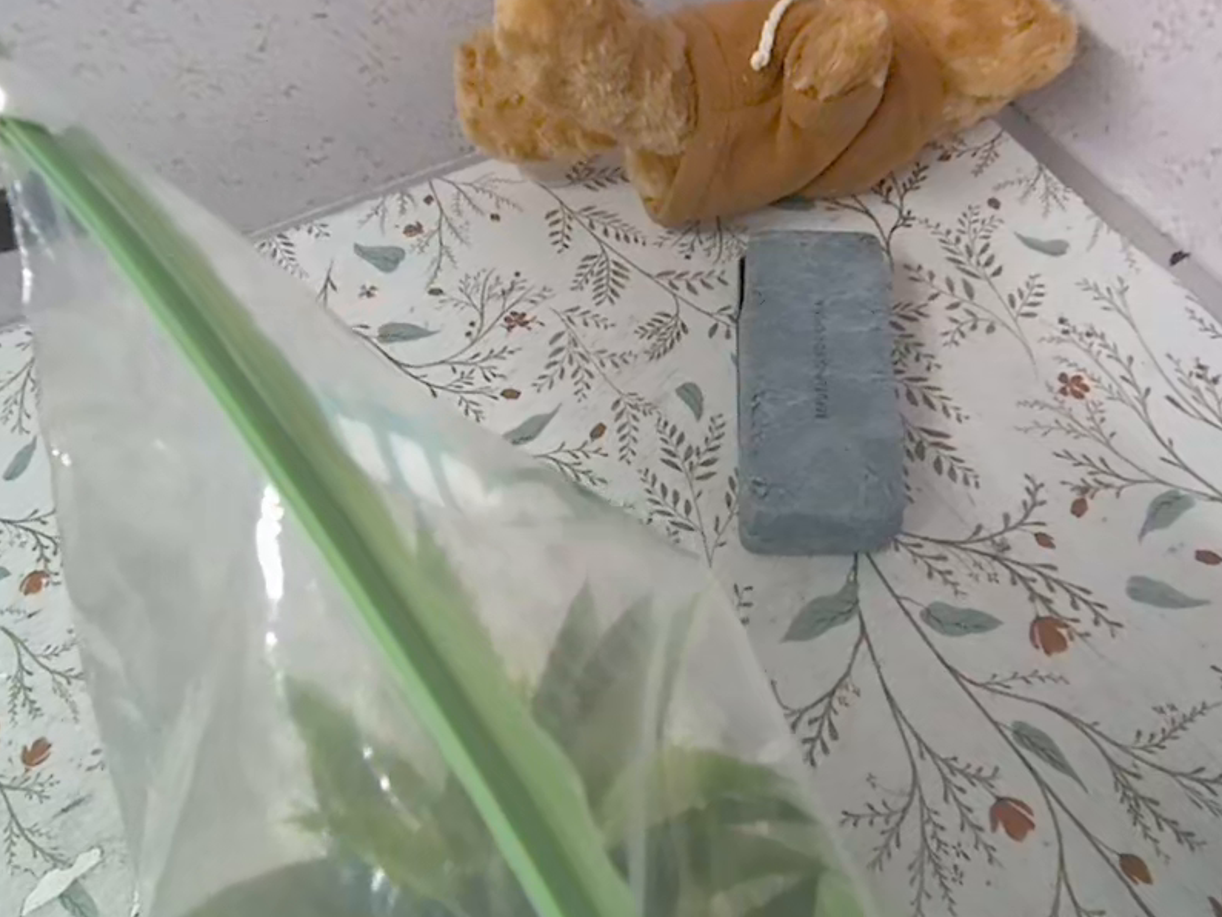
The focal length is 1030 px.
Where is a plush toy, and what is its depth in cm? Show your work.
Location: (753, 100)
Edge pixels: (455, 88), (1073, 51)
Span in the image = sqrt((1073 - 455)**2 + (88 - 51)**2) = 619 px
Real span ~ 31.2 cm
Distance from the camera = focal length * real span / span in the image = 1030 * 31.2 / 619 = 51.9 cm
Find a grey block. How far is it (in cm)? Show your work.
Location: (814, 400)
Edge pixels: (739, 392), (895, 390)
Span in the image = sqrt((895 - 739)**2 + (392 - 390)**2) = 156 px
Real span ~ 6.8 cm
Distance from the camera = focal length * real span / span in the image = 1030 * 6.8 / 156 = 44.9 cm
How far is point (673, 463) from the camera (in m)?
0.479
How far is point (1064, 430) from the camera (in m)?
0.476
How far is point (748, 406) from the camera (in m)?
0.453
